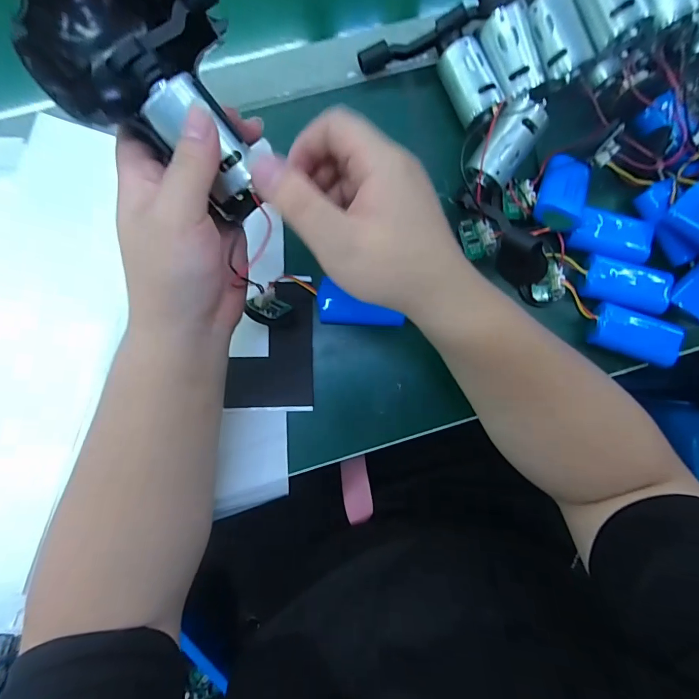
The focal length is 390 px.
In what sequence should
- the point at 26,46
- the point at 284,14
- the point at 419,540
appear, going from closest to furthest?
1. the point at 26,46
2. the point at 419,540
3. the point at 284,14

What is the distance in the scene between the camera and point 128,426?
9.12 inches

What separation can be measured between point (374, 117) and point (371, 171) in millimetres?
192

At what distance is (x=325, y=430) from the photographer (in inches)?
12.41

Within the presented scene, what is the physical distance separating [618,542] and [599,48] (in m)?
0.34

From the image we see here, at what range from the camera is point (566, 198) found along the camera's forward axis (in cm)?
29.3

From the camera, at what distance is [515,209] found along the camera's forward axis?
12.46 inches

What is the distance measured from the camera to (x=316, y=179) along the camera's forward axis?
23.7 centimetres

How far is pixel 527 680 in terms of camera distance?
8.36 inches

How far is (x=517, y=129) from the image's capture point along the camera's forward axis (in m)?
0.29

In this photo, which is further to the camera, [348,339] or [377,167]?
[348,339]

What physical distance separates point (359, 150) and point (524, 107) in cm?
17.0

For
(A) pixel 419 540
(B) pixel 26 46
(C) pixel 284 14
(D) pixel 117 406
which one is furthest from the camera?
(C) pixel 284 14

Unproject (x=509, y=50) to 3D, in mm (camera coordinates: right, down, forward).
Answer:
(121, -226, 294)

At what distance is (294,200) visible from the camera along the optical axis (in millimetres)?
186

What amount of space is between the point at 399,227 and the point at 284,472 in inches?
8.10

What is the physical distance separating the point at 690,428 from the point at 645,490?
55.3 centimetres

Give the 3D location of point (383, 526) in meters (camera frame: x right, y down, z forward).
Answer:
(0.034, 0.177, 0.389)

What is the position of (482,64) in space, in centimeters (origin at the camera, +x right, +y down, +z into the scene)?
(10.2, -21.9, 29.8)

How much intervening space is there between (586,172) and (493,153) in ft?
0.28

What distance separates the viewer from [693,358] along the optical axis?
2.117 feet

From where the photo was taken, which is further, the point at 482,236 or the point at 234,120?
the point at 482,236

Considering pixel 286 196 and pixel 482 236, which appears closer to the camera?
pixel 286 196
